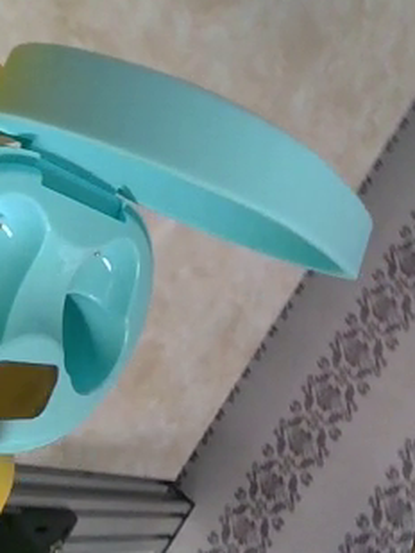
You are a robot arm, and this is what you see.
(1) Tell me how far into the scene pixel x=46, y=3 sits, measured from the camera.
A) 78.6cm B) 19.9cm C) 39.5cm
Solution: C
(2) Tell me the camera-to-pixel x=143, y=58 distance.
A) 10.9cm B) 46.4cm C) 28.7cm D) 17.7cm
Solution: B
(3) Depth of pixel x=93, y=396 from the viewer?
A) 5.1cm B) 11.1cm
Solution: B
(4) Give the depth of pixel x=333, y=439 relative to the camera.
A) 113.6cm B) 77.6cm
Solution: B
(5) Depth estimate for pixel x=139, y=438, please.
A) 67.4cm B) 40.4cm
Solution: A
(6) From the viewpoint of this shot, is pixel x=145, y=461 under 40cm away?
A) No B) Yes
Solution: A
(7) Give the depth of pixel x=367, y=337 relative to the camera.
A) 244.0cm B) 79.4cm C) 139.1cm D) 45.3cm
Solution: B
